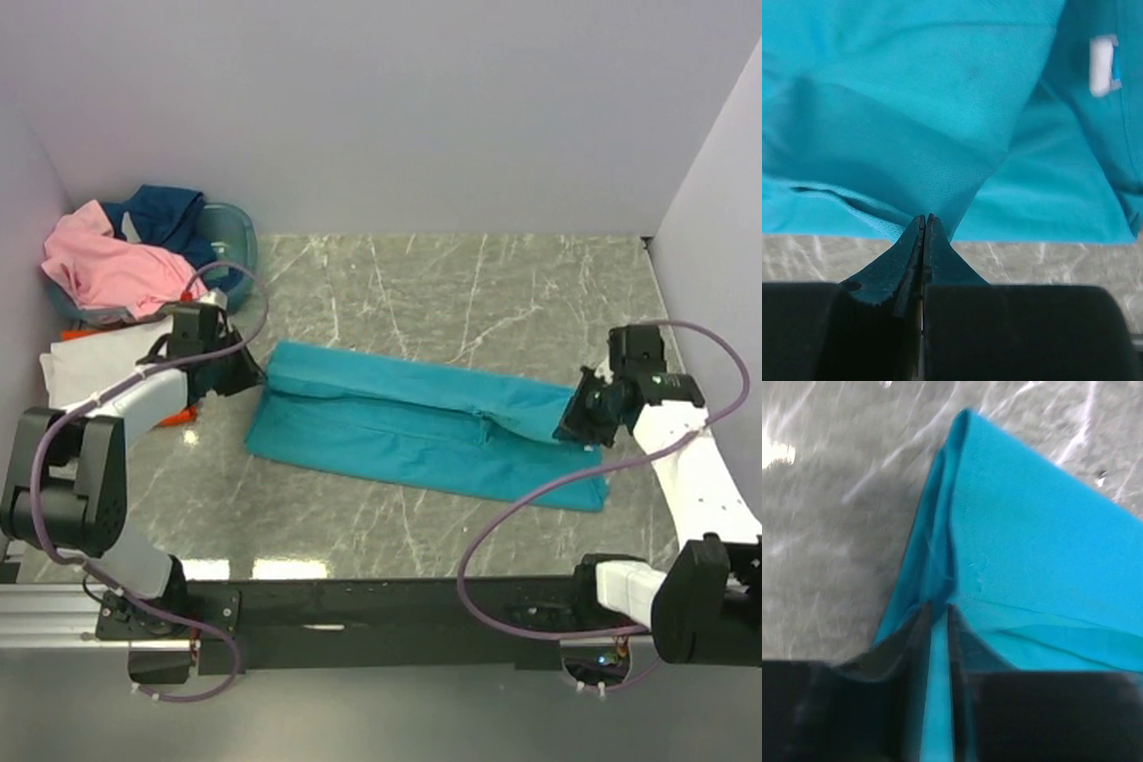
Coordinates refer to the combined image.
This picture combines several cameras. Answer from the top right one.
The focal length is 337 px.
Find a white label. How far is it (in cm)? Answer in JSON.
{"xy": [1102, 63], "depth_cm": 17.4}
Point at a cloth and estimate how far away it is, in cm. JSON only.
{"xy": [915, 89], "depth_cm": 20.7}
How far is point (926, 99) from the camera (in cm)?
20.6
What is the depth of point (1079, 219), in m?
0.221
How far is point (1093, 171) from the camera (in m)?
0.203
